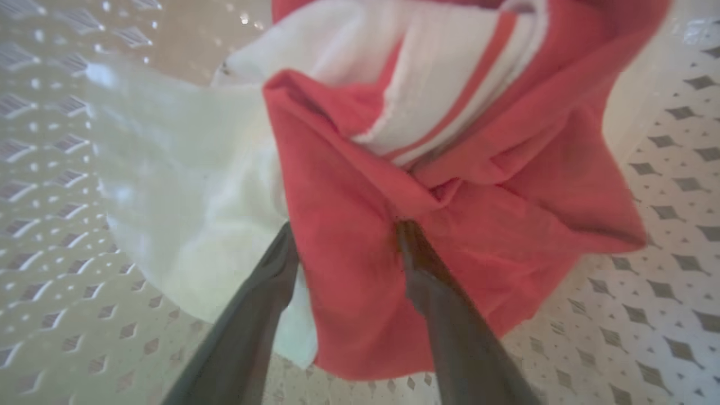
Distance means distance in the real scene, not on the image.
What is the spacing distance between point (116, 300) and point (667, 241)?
0.219 metres

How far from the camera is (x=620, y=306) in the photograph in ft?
0.339

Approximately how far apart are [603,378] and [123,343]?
189 mm

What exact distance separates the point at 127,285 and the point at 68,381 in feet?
0.125

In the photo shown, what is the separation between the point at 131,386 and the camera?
0.107 meters

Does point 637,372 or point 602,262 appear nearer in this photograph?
point 637,372

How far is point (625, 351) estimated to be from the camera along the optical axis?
96mm

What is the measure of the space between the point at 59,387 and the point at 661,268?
0.716ft

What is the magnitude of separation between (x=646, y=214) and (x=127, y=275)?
0.719 ft

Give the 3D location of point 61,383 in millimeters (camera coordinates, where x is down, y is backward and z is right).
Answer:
(65, -87, -102)

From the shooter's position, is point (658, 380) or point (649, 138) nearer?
point (658, 380)

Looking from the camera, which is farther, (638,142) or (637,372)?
(638,142)

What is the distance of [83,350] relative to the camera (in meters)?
0.096

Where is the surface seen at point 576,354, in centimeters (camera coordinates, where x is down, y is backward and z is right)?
(6.5, -10.9, 8.9)

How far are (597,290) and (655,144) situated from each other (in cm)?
6.6

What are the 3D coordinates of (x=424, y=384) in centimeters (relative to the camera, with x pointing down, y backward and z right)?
(10.1, -14.5, 3.6)

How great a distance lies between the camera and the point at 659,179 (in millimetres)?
105

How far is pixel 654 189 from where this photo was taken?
0.346 feet

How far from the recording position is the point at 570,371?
108mm

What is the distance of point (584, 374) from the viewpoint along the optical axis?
103 millimetres

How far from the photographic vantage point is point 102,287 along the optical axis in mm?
108
